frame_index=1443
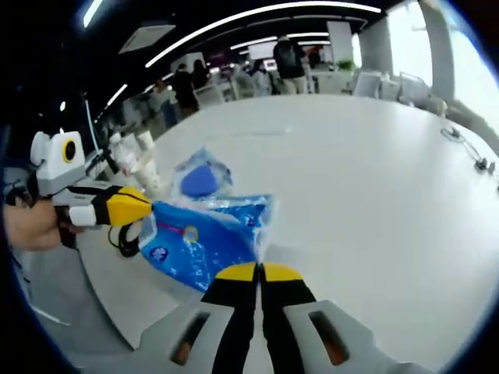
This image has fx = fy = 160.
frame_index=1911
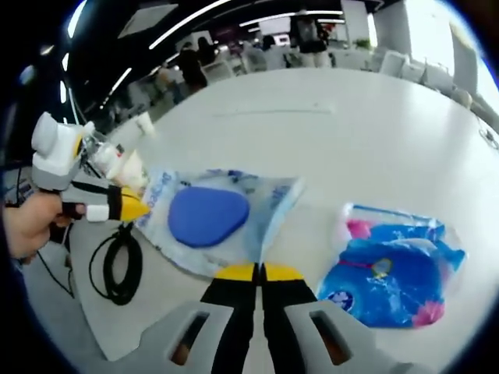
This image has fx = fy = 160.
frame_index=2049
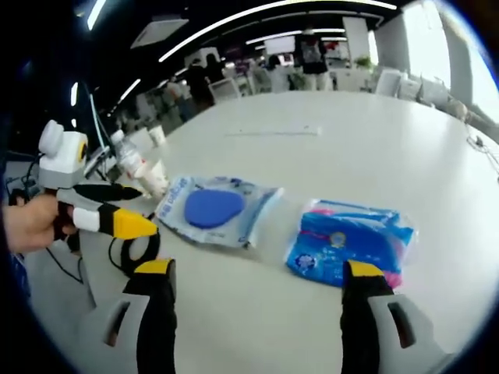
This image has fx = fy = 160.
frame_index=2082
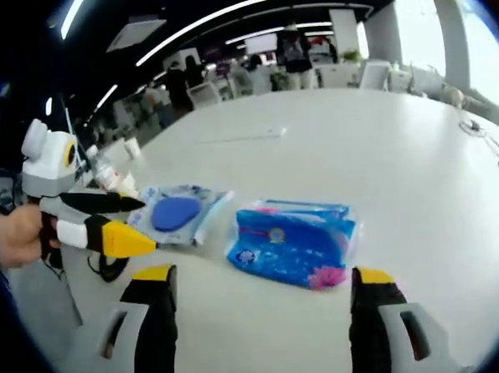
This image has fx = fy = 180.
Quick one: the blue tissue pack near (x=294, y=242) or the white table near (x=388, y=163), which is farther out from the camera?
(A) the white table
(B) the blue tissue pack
(A)
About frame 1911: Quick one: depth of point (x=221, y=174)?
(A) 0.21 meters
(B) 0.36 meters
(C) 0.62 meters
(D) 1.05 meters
(A)
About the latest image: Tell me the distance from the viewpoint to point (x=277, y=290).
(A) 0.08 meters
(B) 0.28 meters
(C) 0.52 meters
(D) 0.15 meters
(D)
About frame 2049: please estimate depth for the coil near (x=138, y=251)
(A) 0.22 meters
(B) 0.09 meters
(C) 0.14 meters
(A)
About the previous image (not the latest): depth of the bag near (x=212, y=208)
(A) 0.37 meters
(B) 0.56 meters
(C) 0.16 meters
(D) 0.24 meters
(D)
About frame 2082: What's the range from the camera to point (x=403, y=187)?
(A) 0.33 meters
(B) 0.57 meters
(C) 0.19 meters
(C)
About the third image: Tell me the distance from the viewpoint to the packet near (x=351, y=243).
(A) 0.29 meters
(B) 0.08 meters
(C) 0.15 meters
(C)
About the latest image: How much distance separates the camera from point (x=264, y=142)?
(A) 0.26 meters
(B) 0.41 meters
(B)
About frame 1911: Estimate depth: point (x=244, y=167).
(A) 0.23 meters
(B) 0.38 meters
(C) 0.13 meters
(A)
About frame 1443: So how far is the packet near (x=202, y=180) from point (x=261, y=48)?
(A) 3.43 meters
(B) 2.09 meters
(A)
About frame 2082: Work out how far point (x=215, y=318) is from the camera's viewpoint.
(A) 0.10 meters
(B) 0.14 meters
(B)
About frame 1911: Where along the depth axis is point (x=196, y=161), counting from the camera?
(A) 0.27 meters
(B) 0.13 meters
(A)
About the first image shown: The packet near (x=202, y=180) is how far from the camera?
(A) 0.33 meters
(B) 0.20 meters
(A)
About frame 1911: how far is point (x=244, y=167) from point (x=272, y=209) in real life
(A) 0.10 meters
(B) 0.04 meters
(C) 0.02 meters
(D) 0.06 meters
(A)
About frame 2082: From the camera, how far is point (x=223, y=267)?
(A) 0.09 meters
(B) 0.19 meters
(B)
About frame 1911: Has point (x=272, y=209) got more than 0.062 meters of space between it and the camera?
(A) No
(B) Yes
(B)
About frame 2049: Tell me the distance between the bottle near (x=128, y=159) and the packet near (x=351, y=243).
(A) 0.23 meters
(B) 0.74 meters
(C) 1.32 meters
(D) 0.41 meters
(D)
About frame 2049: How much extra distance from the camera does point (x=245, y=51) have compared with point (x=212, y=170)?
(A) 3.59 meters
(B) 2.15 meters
(B)
